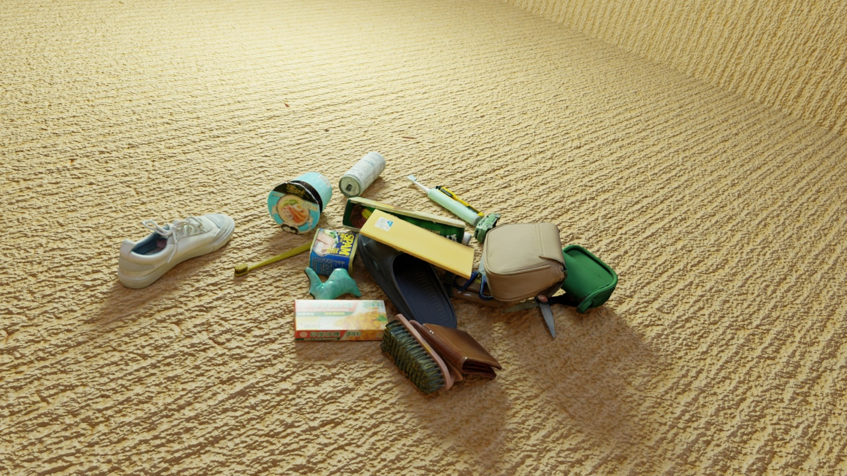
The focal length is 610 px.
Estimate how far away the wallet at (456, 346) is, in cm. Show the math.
Edge pixels: (411, 321), (501, 368)
Actual size parallel to the image plane: about 16.4 cm
Size in the image = sqrt((501 - 411)^2 + (368 - 321)^2) = 102 px
Depth = focal length * actual size / size in the image = 610 * 16.4 / 102 = 98.1 cm
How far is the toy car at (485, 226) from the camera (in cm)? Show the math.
Edge pixels: (498, 213), (477, 241)
Actual size parallel to the image plane: about 7.7 cm
Size in the image = sqrt((498 - 477)^2 + (241 - 213)^2) = 35 px
Depth = focal length * actual size / size in the image = 610 * 7.7 / 35 = 134.2 cm
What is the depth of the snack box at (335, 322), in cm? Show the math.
Edge pixels: (294, 319), (388, 320)
Actual size parallel to the image plane: about 15.9 cm
Size in the image = sqrt((388 - 294)^2 + (320 - 319)^2) = 94 px
Depth = focal length * actual size / size in the image = 610 * 15.9 / 94 = 103.2 cm
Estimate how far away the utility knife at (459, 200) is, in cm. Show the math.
Edge pixels: (436, 186), (483, 215)
Actual size parallel to the image plane: about 13.0 cm
Size in the image = sqrt((483 - 436)^2 + (215 - 186)^2) = 55 px
Depth = focal length * actual size / size in the image = 610 * 13.0 / 55 = 144.2 cm
